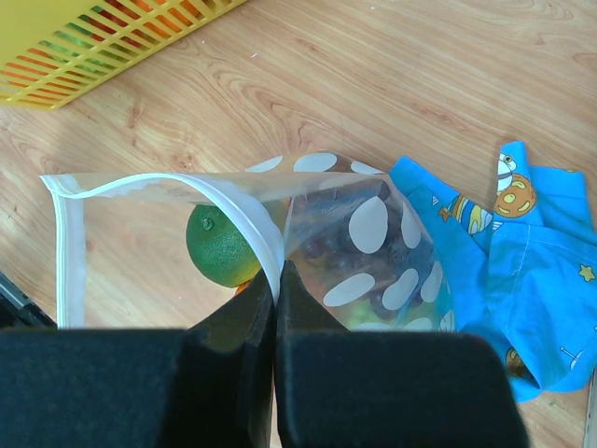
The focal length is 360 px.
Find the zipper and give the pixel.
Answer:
(66, 252)

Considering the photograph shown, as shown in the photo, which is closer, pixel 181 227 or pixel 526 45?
pixel 526 45

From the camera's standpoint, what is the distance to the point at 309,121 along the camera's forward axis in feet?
1.19

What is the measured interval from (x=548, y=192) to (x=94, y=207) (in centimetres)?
47.9

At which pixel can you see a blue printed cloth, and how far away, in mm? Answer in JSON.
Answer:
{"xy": [503, 252], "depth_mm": 282}

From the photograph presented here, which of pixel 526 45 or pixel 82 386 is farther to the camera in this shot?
pixel 526 45

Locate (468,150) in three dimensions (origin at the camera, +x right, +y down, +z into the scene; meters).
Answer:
(0.154, -0.063, 0.320)

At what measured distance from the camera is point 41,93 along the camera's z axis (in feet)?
1.31

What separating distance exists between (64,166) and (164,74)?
0.18 metres

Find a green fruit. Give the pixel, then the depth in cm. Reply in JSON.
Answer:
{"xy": [219, 248], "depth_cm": 23.3}

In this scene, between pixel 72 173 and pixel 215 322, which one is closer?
pixel 215 322

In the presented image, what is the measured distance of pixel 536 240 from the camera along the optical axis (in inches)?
10.55

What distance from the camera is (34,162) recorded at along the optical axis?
0.47m

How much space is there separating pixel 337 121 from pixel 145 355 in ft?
1.13

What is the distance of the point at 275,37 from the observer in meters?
0.37

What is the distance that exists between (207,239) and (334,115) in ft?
0.63

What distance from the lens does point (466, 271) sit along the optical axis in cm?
31.6

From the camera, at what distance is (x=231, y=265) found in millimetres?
234

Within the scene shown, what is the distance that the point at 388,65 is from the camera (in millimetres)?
339

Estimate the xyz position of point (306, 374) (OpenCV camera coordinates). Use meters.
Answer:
(0.001, 0.013, 0.031)
